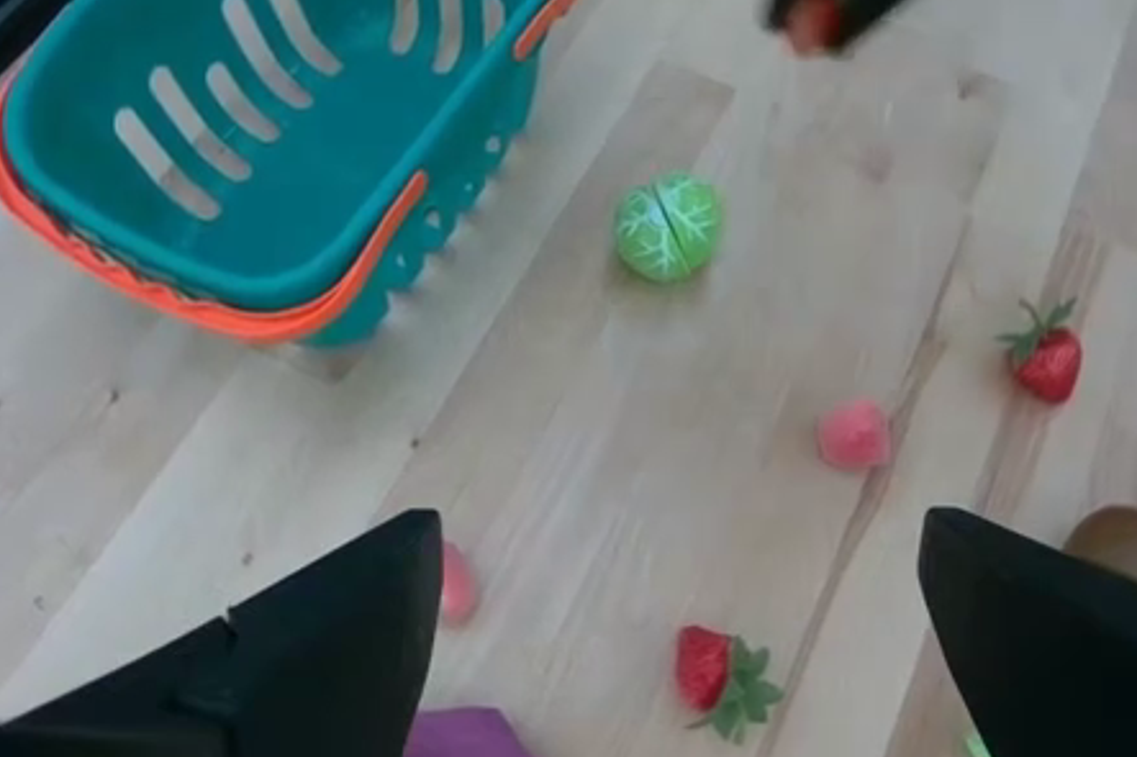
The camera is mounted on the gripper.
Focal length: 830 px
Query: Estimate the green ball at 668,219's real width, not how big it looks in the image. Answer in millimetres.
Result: roughly 47 mm
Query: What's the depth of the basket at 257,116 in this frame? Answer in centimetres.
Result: It's 42.5 cm away.
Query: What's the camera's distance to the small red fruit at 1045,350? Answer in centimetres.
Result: Estimated at 37.8 cm.
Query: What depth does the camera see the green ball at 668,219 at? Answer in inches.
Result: It's 14.8 in away.
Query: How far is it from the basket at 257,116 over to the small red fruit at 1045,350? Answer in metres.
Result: Straight line: 0.403 m.
